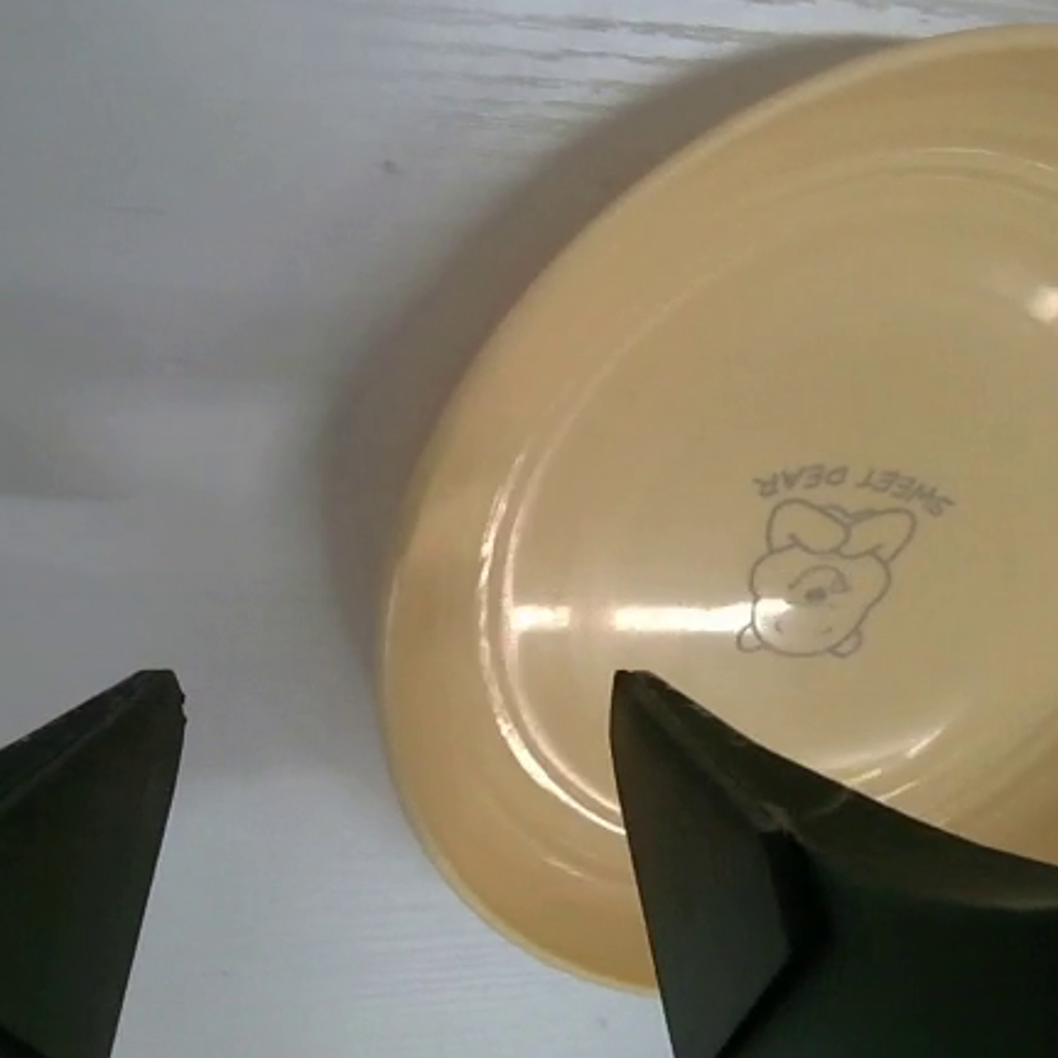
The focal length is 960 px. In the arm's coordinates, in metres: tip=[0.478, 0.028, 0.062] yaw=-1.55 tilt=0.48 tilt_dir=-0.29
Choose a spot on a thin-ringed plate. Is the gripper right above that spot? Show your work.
Thin-ringed plate: pixel (826, 447)
Where the gripper would land: (375, 633)
Gap right in the picture ≈ 0.089 m
Gap up in the picture ≈ 0.023 m
Picture right, in the arm's axes = (cos(yaw), sin(yaw)) = (cos(-1.55), sin(-1.55)) = (0.021, -1.000)
Picture up, in the arm's axes = (-sin(yaw), cos(yaw)) = (1.000, 0.021)
Move = gap right · picture right + gap up · picture up = 0.089 · (0.021, -1.000) + 0.023 · (1.000, 0.021) = (0.025, -0.089) m
Target = tip + move = (0.478, 0.028) + (0.025, -0.089) = (0.503, -0.061) m
Length of the move = √(0.025² + (-0.089)²) = 0.092 m
Lined up (within 0.02 m)? 0.092 ≥ 0.02, so no
